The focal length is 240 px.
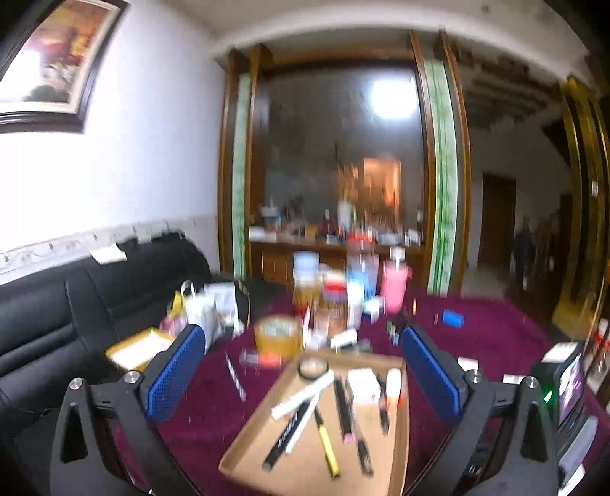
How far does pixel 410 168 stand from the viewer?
1.386 meters

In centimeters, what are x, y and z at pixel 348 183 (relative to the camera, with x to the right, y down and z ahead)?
(31.4, -50.3, 155.4)

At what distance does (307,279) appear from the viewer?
2.090ft

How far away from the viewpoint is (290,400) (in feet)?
1.068

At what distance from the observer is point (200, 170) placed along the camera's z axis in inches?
66.23

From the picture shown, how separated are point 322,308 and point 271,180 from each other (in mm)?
1431

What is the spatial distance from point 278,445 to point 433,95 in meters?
1.929

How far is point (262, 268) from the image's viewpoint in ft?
5.492

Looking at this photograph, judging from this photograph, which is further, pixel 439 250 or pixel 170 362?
pixel 439 250

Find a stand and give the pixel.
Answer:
(570,385)

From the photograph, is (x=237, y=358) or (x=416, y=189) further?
(x=416, y=189)

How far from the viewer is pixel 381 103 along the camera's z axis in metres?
1.329

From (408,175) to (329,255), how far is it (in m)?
0.766

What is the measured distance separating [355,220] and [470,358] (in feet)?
4.194

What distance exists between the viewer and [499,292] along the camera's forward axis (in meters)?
2.574

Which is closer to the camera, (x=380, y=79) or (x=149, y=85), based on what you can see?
(x=149, y=85)

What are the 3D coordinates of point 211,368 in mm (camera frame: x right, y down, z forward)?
(-186, 226, 407)

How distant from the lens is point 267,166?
1715 millimetres
